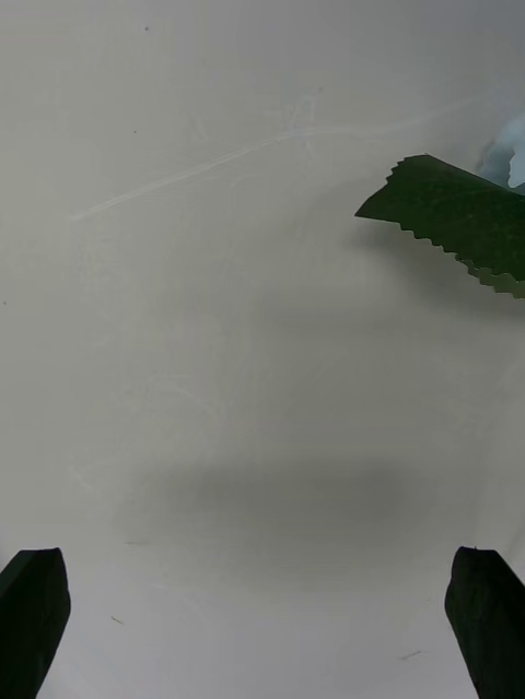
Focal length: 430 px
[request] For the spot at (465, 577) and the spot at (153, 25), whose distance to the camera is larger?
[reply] The spot at (153, 25)
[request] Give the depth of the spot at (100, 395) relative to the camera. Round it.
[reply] 17 cm
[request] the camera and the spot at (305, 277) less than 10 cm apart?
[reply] Nope
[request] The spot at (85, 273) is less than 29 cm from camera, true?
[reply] Yep
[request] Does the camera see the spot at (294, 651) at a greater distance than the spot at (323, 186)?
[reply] Yep
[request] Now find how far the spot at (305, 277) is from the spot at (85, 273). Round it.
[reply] 8 cm
